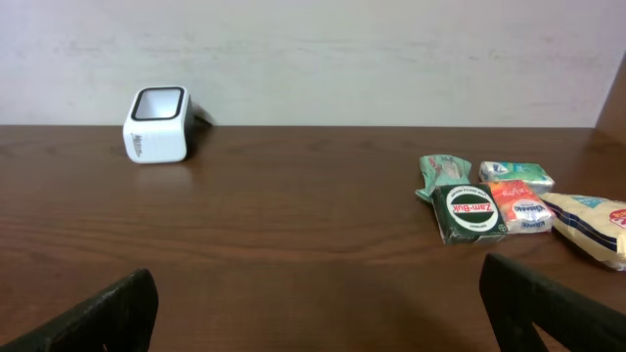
(1) The point at (264, 284) is how far from the camera, in millimetres?
Solution: approximately 299 millimeters
(2) Is the point at (327, 75) out past 1000 millimeters from the camera?
Solution: no
(3) What distance is the point at (529, 140) from the camera at, in millimetres?
Solution: approximately 568 millimeters
